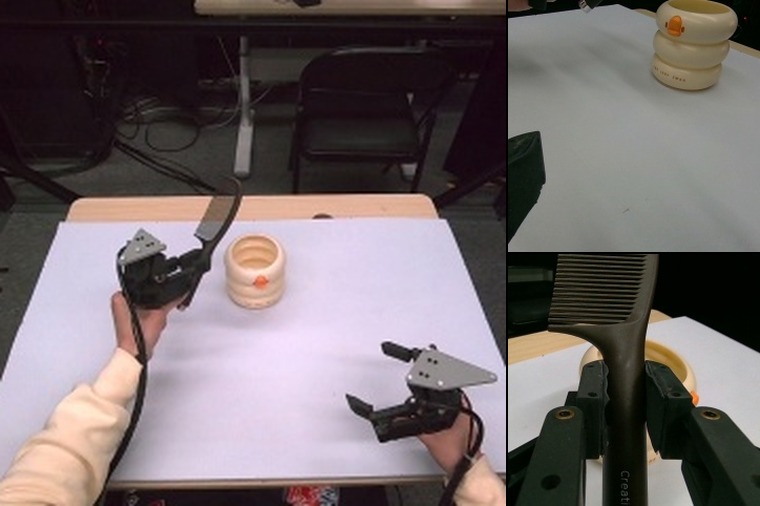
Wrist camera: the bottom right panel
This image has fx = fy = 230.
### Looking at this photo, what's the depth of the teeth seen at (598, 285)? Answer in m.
0.103 m.

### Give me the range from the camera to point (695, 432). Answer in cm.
7.0 cm.

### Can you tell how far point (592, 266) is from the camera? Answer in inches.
4.2 in.

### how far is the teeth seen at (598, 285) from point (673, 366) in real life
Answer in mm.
133 mm.

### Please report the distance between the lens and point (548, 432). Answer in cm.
6.1 cm.

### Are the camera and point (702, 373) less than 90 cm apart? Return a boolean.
True

